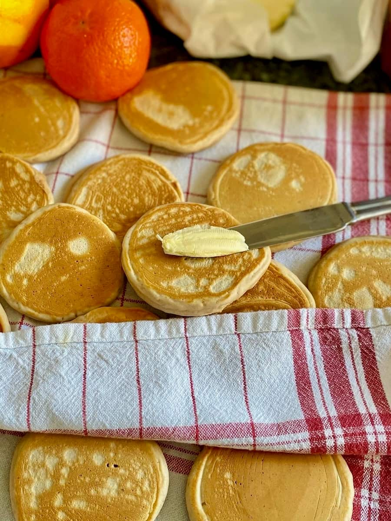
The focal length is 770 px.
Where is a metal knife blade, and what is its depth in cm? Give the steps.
Location: (297, 225)
Endpoints: (230, 229), (355, 213)
Size in pixels = sqrt((355 - 230)**2 + (229 - 213)**2) = 126 px
True size ~ 7.1 cm
Depth = focal length * true size / size in pixels = 770 * 7.1 / 126 = 43.4 cm
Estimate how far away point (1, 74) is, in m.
0.492
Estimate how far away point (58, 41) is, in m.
0.450
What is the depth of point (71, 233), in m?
0.417
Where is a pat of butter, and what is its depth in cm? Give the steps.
Location: (203, 241)
Endpoints: (159, 240), (245, 241)
Size in pixels = sqrt((245 - 159)**2 + (241 - 240)**2) = 86 px
True size ~ 4.5 cm
Depth = focal length * true size / size in pixels = 770 * 4.5 / 86 = 40.3 cm
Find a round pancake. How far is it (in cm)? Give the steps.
Location: (187, 271)
Endpoints: (123, 244), (255, 283)
Size in pixels = sqrt((255 - 123)**2 + (283 - 244)**2) = 138 px
True size ~ 7.3 cm
Depth = focal length * true size / size in pixels = 770 * 7.3 / 138 = 40.7 cm
